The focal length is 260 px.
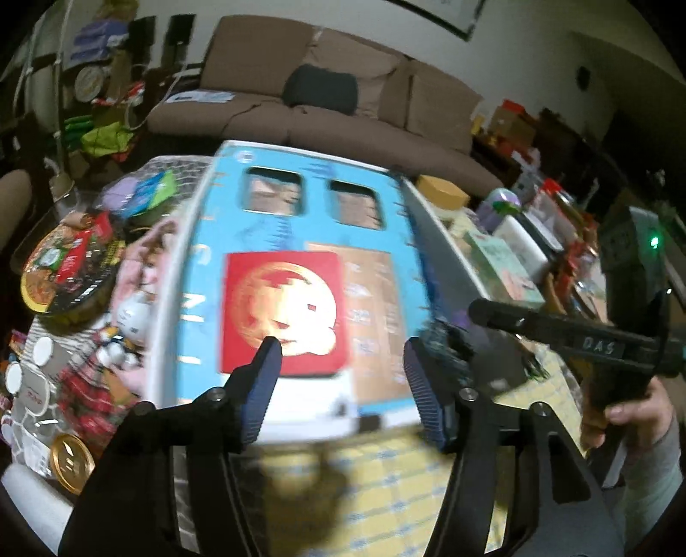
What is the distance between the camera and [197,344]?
0.169 m

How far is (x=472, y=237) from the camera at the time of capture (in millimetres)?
508

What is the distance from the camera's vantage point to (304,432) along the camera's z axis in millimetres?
126

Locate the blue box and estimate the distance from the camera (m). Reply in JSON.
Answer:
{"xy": [299, 223], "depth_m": 0.252}

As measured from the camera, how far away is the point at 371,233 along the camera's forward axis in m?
0.280

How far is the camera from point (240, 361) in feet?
0.566

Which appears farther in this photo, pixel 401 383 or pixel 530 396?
pixel 530 396

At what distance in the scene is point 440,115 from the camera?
4.521ft

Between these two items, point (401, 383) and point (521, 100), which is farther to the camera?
point (521, 100)

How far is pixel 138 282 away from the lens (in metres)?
0.206

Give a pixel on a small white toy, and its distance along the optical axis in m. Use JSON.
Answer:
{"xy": [132, 317], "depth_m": 0.160}

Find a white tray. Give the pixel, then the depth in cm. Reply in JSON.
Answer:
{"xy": [171, 282], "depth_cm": 15.6}

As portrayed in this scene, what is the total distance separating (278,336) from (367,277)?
10.7cm

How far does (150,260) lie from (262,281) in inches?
5.97

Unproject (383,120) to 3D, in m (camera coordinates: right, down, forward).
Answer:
(0.255, -0.944, 1.386)

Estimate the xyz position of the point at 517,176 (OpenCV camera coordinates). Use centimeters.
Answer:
(112.5, -63.6, 132.7)

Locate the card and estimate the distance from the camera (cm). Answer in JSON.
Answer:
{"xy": [282, 312], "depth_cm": 19.4}

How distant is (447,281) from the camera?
32.3 centimetres

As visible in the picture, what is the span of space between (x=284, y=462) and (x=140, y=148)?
52.25 inches

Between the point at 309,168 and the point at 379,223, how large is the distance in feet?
0.348

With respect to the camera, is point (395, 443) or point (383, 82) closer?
point (395, 443)
